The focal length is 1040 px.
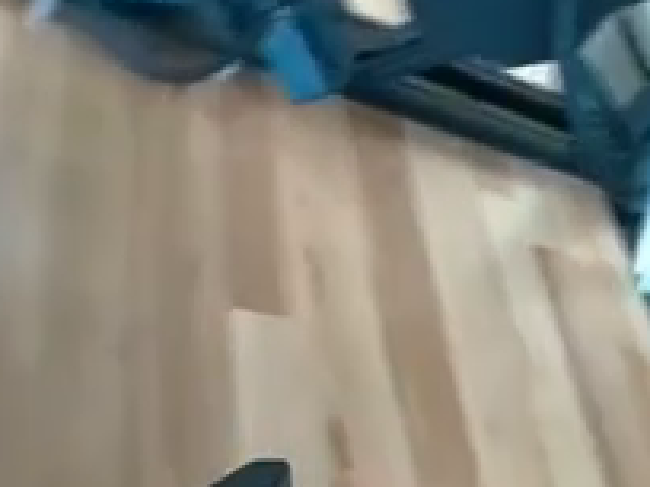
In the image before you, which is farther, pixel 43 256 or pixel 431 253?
pixel 431 253

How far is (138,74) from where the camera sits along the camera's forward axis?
2.016 feet

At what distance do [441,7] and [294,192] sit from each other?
0.282 m

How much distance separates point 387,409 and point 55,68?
0.826 ft

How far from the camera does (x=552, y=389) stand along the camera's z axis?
59.5 centimetres

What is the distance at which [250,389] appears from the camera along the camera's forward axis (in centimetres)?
49.2

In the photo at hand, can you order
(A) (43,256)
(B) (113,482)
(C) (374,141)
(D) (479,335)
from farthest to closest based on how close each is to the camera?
1. (C) (374,141)
2. (D) (479,335)
3. (A) (43,256)
4. (B) (113,482)

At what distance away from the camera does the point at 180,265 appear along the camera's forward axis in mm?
527

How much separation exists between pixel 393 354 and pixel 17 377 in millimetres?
196

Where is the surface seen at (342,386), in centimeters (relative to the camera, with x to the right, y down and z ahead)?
(1.0, 7.2, 52.0)

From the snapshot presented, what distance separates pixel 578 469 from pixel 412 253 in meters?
0.161

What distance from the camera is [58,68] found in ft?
1.915

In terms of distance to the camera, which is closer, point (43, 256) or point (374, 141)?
point (43, 256)

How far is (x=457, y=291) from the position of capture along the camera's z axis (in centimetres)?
61.6

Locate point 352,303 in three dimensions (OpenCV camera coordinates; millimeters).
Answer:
(16, 33, 565)

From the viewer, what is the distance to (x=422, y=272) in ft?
2.012

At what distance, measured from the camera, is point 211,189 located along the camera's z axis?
0.576 metres

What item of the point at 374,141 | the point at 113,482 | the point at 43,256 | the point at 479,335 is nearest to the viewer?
the point at 113,482

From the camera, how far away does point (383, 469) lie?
1.626ft

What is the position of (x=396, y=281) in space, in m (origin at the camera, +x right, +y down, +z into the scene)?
(0.043, 0.022, 0.595)

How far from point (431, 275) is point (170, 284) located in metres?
0.168

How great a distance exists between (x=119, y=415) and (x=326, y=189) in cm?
22.0

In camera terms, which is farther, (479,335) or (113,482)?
(479,335)
